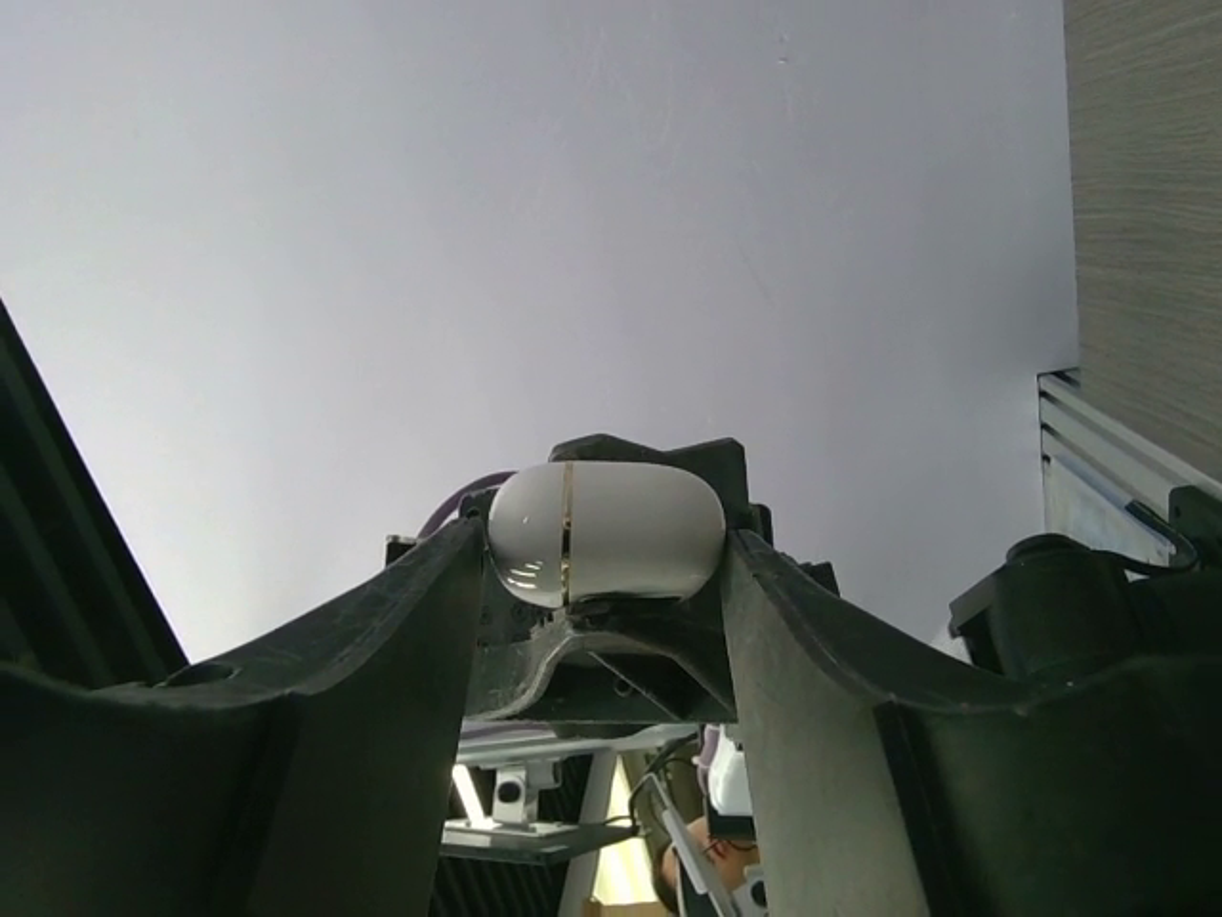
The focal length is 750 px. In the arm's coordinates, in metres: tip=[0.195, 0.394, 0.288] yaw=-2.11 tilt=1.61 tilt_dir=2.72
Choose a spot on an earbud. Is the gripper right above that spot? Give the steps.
Earbud: at (579, 530)
Spot straight below the gripper: (692, 536)
Gap right in the picture ≈ -0.012 m
Gap up in the picture ≈ 0.002 m
Picture right, in the arm's axes = (cos(yaw), sin(yaw)) = (cos(-2.11), sin(-2.11)) = (-0.513, -0.858)
Picture up, in the arm's axes = (-sin(yaw), cos(yaw)) = (0.858, -0.513)
Move = gap right * picture right + gap up * picture up = -0.012 * (-0.513, -0.858) + 0.002 * (0.858, -0.513) = (0.008, 0.009) m
Goal = tip + move = (0.195, 0.394) + (0.008, 0.009) = (0.203, 0.403) m
Distance to move = sqrt(0.008^2 + 0.009^2) = 0.012 m
Lined up (within 0.02 m)? 0.012 < 0.02, so yes
